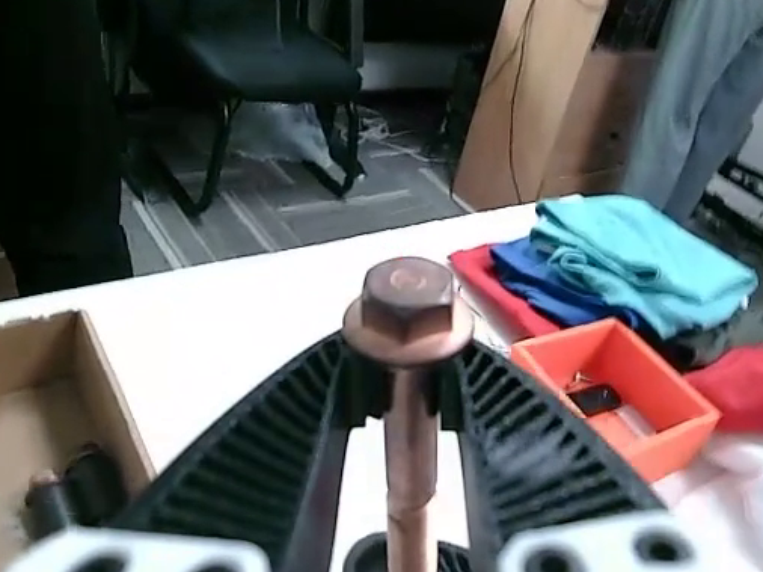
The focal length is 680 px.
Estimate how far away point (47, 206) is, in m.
0.813
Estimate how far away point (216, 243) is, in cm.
166.2
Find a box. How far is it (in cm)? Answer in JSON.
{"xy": [594, 353], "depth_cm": 50.6}
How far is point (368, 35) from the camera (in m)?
2.340
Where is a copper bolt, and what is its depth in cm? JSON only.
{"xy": [410, 322], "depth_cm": 11.3}
